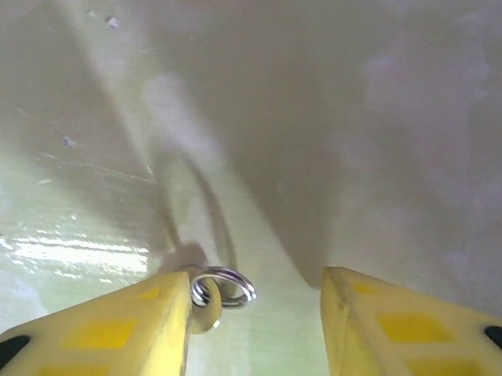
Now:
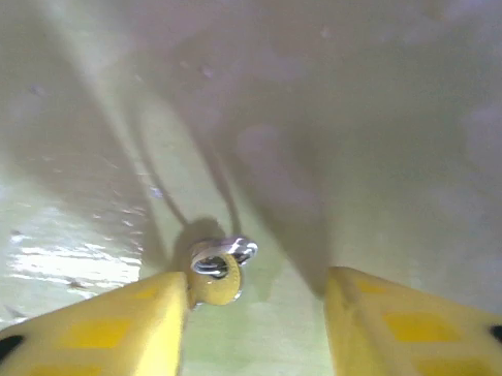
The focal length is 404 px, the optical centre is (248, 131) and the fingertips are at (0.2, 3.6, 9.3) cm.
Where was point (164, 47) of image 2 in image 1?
out of view
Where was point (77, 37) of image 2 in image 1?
out of view
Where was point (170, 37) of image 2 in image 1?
out of view
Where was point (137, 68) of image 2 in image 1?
[49, 20]
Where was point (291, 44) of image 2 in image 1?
out of view
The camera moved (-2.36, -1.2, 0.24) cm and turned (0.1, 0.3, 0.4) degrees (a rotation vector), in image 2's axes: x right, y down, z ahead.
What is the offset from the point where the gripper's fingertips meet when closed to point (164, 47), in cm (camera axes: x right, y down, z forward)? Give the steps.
Match in image 1: out of view, so can't triangulate
Depth ~ 9.6 cm
Right of the camera = (x - centre x) * depth / focal length = (164 - 248) * 9.6 / 404 = -2.0 cm
Down from the camera = (y - centre y) * depth / focal length = (47 - 131) * 9.6 / 404 = -2.0 cm
From the fingertips = (right, down, depth) - fingertips = (-2.0, -2.0, 9.6) - (0.2, 3.6, 9.3) = (-2.2, -5.6, 0.3) cm
Is that point where the fingertips would close? no
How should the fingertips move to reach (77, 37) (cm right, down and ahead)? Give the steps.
Match in image 1: out of view, so can't triangulate
Depth ~ 9.7 cm
Right of the camera = (x - centre x) * depth / focal length = (77 - 248) * 9.7 / 404 = -4.1 cm
Down from the camera = (y - centre y) * depth / focal length = (37 - 131) * 9.7 / 404 = -2.3 cm
From the fingertips = (right, down, depth) - fingertips = (-4.1, -2.3, 9.7) - (0.2, 3.6, 9.3) = (-4.3, -5.9, 0.4) cm
Is that point where the fingertips would close? no
